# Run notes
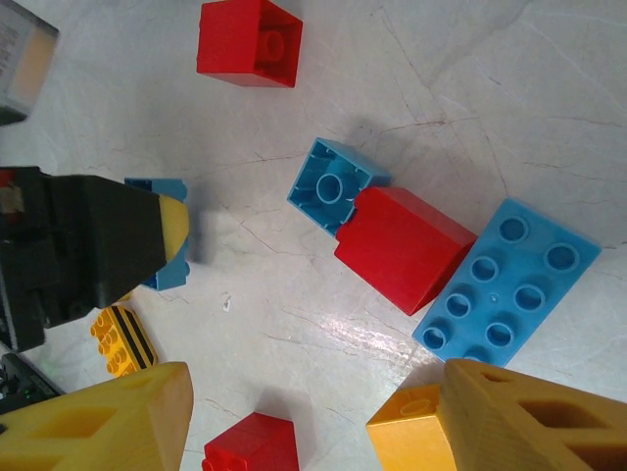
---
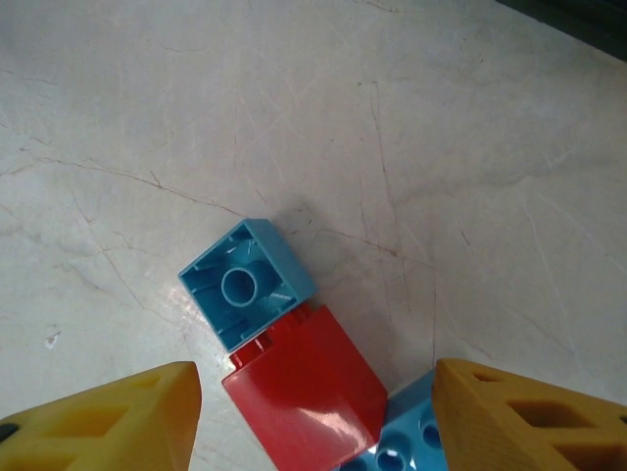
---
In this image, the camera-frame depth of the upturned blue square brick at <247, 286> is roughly thirteen centimetres.
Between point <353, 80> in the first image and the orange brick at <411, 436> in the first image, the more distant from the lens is point <353, 80> in the first image.
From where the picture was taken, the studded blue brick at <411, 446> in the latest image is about eleven centimetres away.
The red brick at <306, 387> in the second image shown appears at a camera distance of eleven centimetres.
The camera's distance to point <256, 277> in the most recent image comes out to twelve centimetres.
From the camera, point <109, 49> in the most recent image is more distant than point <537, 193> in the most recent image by four centimetres.
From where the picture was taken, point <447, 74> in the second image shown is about twelve centimetres away.
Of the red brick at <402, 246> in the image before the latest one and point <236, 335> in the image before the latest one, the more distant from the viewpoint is point <236, 335> in the image before the latest one.
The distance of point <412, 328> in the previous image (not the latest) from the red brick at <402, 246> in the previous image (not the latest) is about five centimetres.
